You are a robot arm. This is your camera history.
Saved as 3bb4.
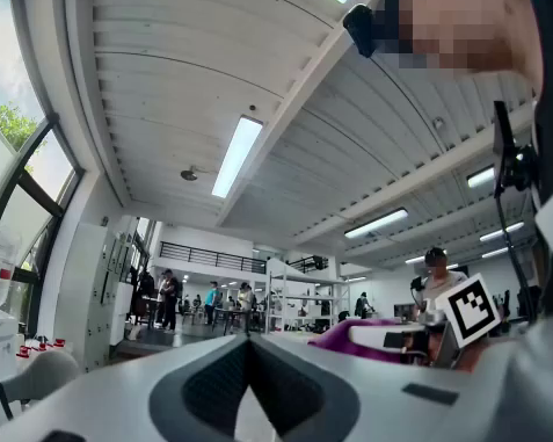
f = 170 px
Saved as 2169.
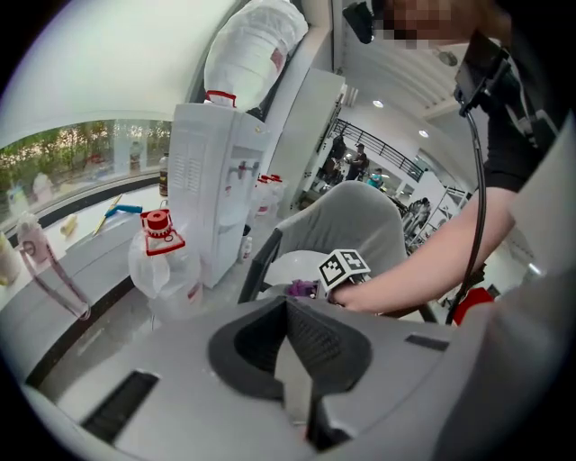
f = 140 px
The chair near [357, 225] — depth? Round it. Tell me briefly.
It's roughly 0.4 m from the lens.

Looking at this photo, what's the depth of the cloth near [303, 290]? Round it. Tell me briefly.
I'd estimate 0.3 m.

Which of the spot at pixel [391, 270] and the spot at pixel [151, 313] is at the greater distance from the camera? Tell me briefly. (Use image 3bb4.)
The spot at pixel [391, 270], by depth.

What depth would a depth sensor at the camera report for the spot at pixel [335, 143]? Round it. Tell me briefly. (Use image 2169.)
Depth: 2.5 m.

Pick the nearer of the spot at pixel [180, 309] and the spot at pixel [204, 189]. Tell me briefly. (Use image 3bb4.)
Closer: the spot at pixel [204, 189]

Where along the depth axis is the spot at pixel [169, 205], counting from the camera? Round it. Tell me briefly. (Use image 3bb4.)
About 3.0 m from the camera.

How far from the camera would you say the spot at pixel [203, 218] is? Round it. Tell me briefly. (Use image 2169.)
0.5 m from the camera.

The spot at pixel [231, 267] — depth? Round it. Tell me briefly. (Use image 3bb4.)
Roughly 4.2 m.

